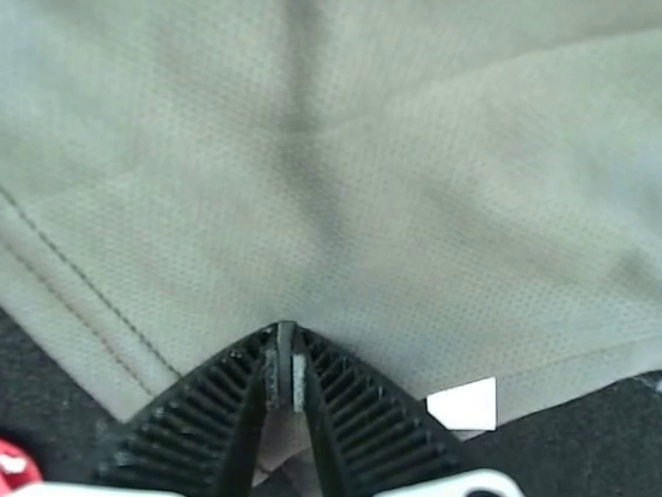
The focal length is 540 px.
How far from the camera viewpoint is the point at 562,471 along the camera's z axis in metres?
0.139

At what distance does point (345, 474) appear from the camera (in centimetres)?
9.8

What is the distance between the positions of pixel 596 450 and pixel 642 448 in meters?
0.012

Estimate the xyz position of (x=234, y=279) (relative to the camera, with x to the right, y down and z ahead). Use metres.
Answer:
(-0.024, 0.008, 0.136)

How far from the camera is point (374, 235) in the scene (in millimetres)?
121

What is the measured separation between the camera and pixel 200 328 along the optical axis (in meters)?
0.139

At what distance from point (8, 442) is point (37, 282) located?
0.134 feet

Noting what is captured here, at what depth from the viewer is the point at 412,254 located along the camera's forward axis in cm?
12.4

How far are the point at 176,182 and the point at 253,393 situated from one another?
0.049 metres

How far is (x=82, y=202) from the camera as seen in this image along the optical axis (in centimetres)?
11.4

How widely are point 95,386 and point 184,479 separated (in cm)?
3.7

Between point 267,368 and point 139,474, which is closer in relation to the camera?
point 139,474

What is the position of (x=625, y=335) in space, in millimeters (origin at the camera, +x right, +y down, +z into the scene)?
(65, 19, 120)

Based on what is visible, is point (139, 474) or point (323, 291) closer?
point (139, 474)

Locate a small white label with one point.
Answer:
[465,402]

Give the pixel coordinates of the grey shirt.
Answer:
(362, 185)

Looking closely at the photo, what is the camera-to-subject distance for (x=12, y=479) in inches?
4.94

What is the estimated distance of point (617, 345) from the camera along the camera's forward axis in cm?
12.1
